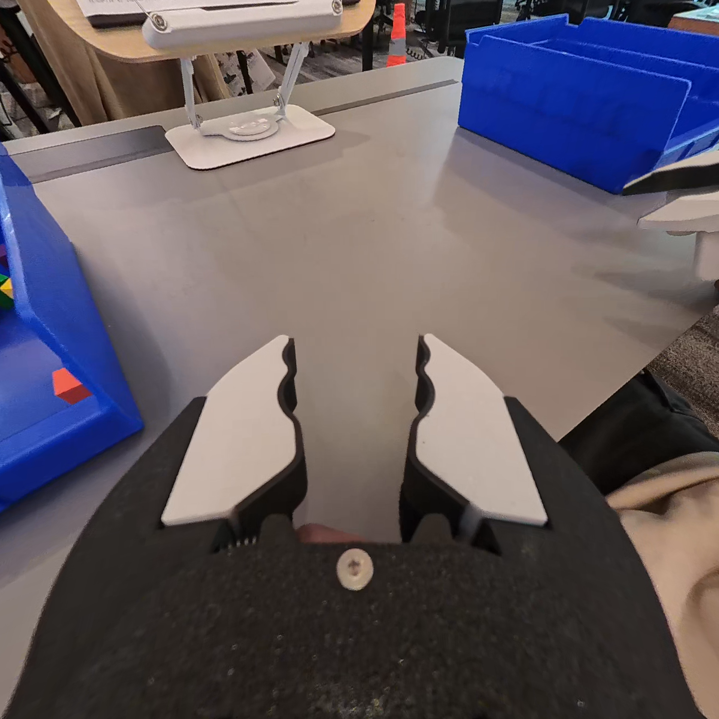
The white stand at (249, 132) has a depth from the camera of 44cm.
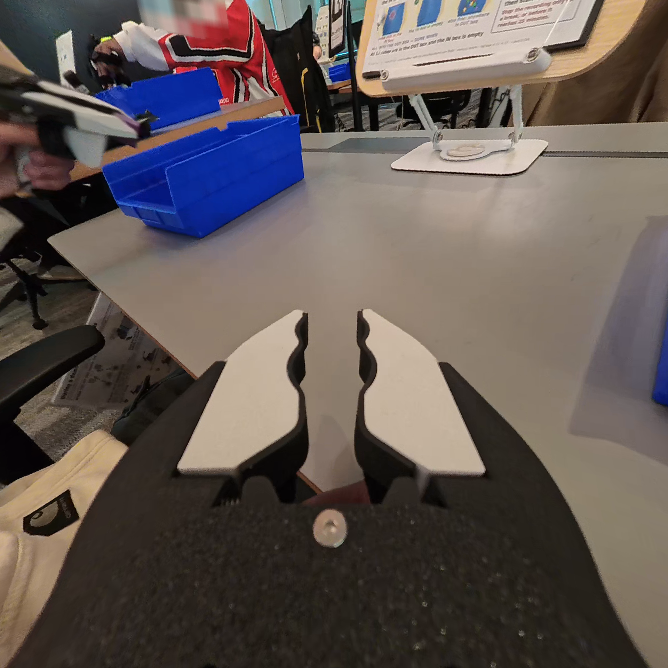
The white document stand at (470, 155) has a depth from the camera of 48cm.
